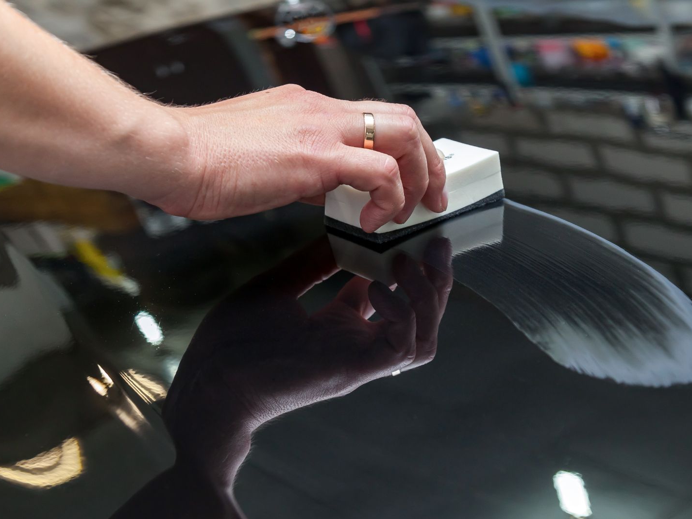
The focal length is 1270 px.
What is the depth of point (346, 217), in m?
0.578
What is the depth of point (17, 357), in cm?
52.0
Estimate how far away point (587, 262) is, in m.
0.517
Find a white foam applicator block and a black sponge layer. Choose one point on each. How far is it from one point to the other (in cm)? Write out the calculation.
White foam applicator block: pixel (460, 190), depth ≈ 58.0 cm
Black sponge layer: pixel (410, 228), depth ≈ 57.3 cm
Gap in the image plane ≈ 2.9 cm
Depth gap = 58.0 - 57.3 = 0.7 cm
Total distance = √(gap in the image plane² + depth gap²) = √(2.9² + 0.7²) = 3.0 cm
